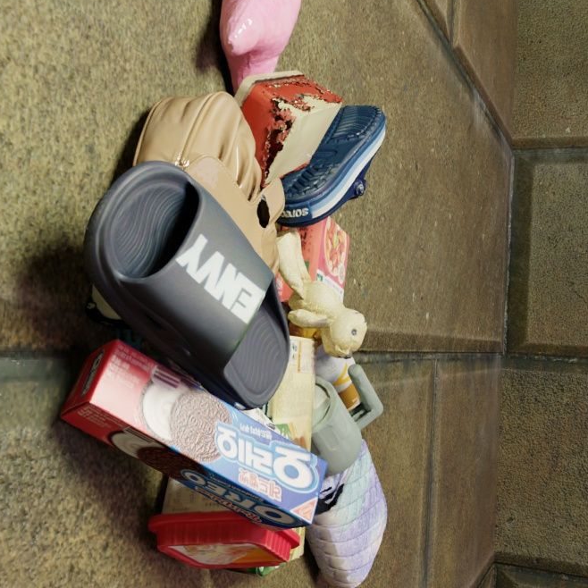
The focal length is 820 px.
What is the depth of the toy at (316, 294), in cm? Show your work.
Edge pixels: (276, 240), (360, 345)
Real size ≈ 14.8 cm
Apparent size = √((360 − 276)² + (345 − 240)²) = 134 px
Depth = focal length × real size / apparent size = 820 × 14.8 / 134 = 90.6 cm
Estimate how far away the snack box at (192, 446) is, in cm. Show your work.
Edge pixels: (79, 373), (316, 504)
Real size ≈ 20.7 cm
Apparent size = √((316 − 79)² + (504 − 373)²) = 271 px
Depth = focal length × real size / apparent size = 820 × 20.7 / 271 = 62.6 cm
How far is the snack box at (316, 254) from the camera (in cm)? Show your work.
Edge pixels: (284, 226), (285, 303)
Real size ≈ 9.3 cm
Apparent size = √((285 − 284)² + (303 − 226)²) = 77 px
Depth = focal length × real size / apparent size = 820 × 9.3 / 77 = 99.0 cm
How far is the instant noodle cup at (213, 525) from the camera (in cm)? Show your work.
Edge pixels: (162, 506), (299, 556)
Real size ≈ 13.2 cm
Apparent size = √((299 − 162)² + (556 − 506)²) = 146 px
Depth = focal length × real size / apparent size = 820 × 13.2 / 146 = 74.1 cm
